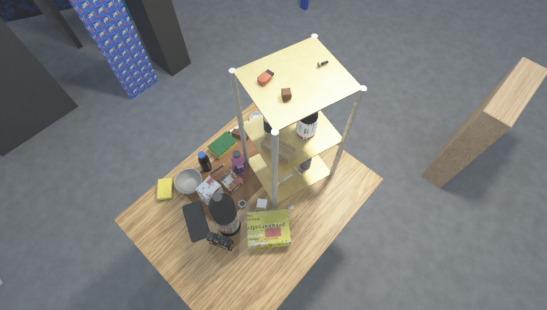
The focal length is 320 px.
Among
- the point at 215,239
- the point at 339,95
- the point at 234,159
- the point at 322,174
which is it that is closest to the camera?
the point at 339,95

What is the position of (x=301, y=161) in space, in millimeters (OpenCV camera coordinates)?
(96, 21, 1086)

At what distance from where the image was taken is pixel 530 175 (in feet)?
6.898

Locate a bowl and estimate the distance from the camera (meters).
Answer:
(188, 181), 1.353 meters

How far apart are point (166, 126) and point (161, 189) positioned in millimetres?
1094

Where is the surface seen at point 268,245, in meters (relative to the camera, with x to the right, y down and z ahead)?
(-0.018, 0.336, 1.182)

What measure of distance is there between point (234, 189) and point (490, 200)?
1706mm

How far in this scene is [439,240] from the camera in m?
1.899

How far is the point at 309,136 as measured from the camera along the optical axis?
1.106 m

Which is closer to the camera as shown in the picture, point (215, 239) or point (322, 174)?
point (215, 239)

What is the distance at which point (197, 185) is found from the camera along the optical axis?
4.408 ft

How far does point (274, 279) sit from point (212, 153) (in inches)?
23.43

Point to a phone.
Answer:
(195, 221)

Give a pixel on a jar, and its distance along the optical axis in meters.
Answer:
(307,126), 1.051 meters

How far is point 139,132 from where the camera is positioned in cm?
227.7

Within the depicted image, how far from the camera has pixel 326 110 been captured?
236.4 cm

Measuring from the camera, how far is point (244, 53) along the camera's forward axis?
2.649 m

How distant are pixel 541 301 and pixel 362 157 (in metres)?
1.245

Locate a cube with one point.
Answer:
(286, 93)

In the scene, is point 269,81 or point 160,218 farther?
point 160,218

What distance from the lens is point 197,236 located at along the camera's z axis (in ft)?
4.054
